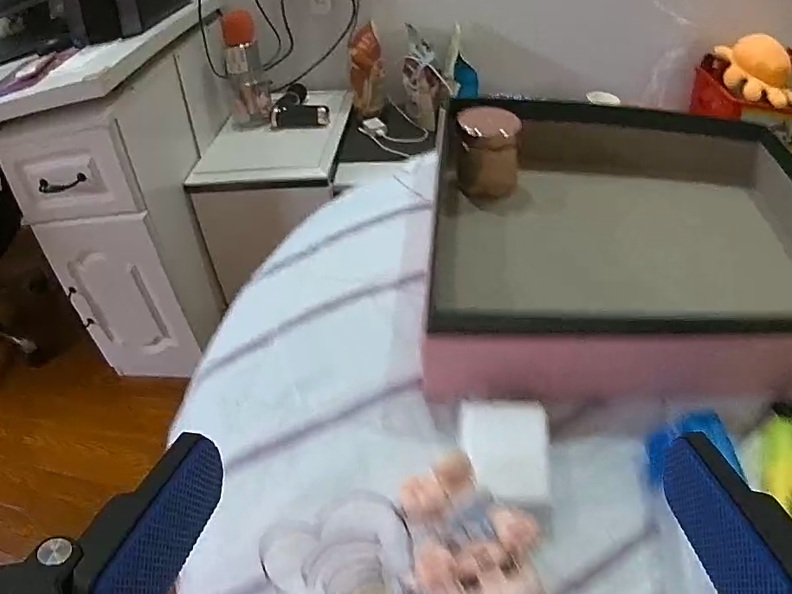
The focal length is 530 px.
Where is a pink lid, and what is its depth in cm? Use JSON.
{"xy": [490, 124], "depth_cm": 36.4}
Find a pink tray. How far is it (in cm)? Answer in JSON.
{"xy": [625, 358], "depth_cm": 23.7}
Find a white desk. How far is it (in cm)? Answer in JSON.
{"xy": [88, 120], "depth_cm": 67.7}
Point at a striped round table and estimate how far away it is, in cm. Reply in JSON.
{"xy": [313, 267], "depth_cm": 33.2}
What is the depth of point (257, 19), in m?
1.08
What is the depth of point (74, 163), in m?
0.72
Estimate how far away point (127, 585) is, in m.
0.07
